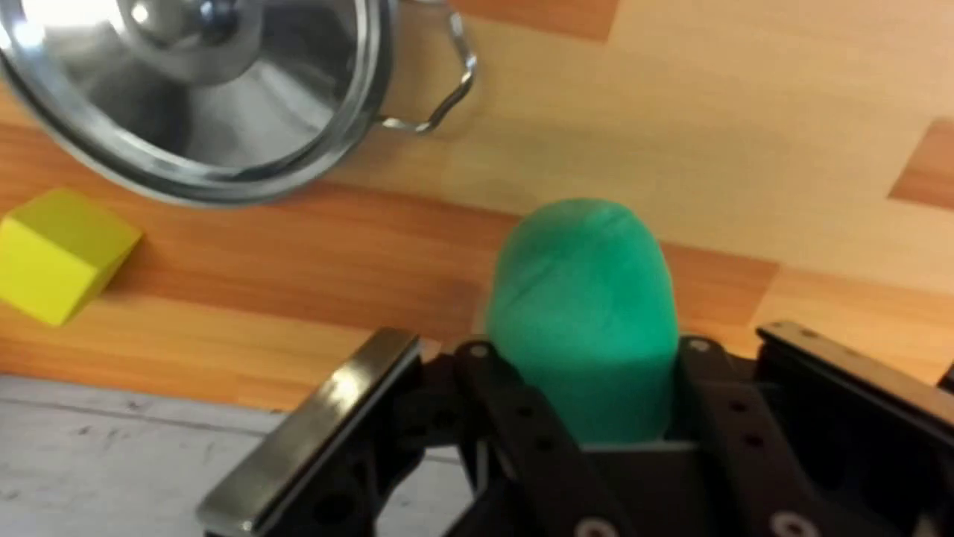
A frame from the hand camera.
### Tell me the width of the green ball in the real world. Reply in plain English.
About 43 mm.

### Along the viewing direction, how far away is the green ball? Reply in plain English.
117 mm or so.

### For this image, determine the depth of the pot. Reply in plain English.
156 mm or so.

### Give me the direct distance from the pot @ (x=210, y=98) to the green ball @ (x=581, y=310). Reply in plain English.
My estimate is 121 mm.

